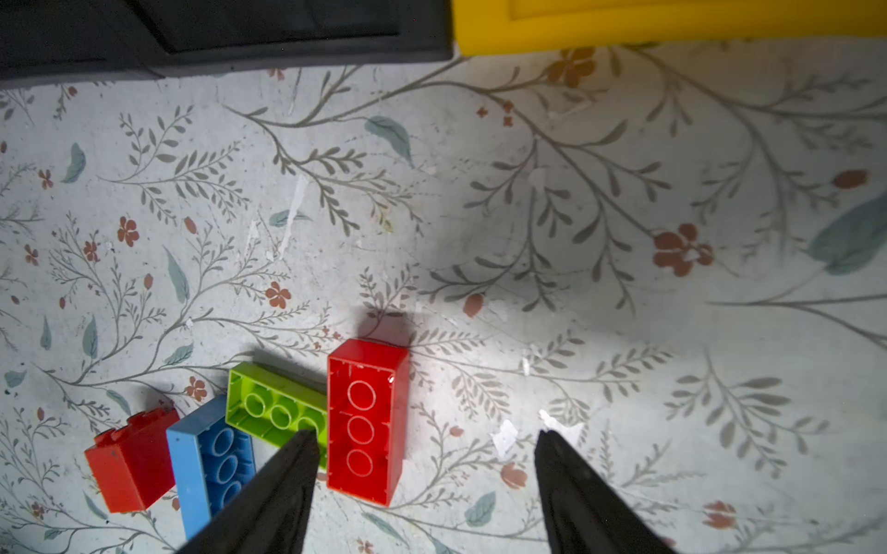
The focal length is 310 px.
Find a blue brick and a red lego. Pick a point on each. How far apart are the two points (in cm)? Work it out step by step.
Blue brick: pixel (210, 451), depth ≈ 16.3 cm
Red lego: pixel (127, 458), depth ≈ 17.0 cm
Offset in the image plane ≈ 5.1 cm
Depth offset = 17.0 − 16.3 = 0.7 cm
Distance = √(offset in the image plane² + depth offset²) = √(5.1² + 0.7²) = 5.1 cm
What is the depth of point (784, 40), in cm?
9.9
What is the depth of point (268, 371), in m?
0.174
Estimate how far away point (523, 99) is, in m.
0.120
